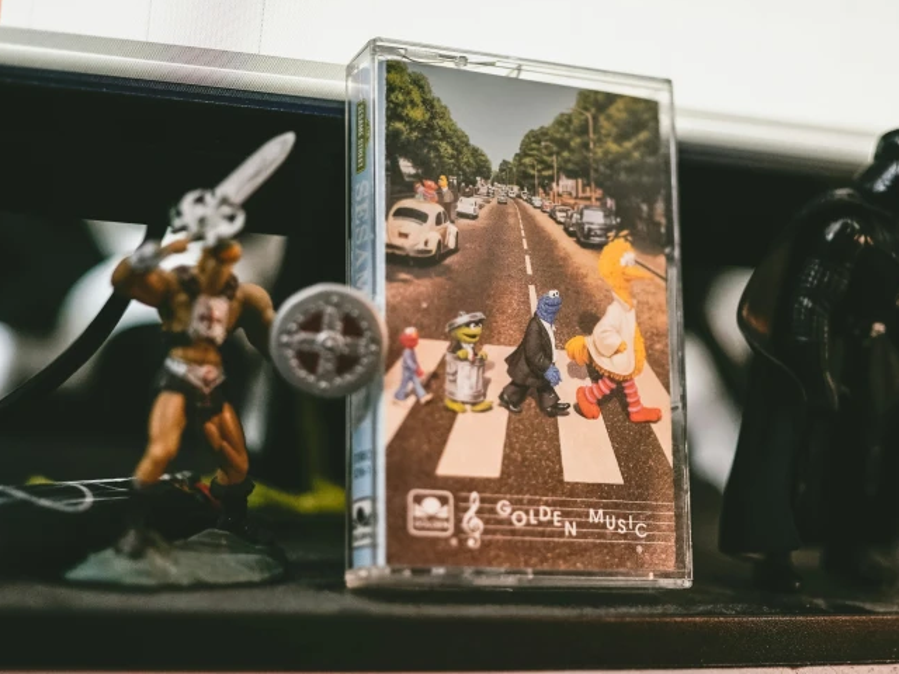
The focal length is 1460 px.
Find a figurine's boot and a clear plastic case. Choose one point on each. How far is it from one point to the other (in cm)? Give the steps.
Figurine's boot: at (135, 525), depth ≈ 28.3 cm
Clear plastic case: at (516, 326), depth ≈ 29.9 cm
Gap in the image plane ≈ 8.3 cm
Depth gap = 29.9 - 28.3 = 1.6 cm
Distance = √(gap in the image plane² + depth gap²) = √(8.3² + 1.6²) = 8.5 cm
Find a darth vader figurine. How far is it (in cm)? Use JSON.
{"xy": [829, 368], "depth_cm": 32.3}
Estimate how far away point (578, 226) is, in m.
0.310
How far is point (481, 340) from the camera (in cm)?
29.5
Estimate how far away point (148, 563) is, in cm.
27.6
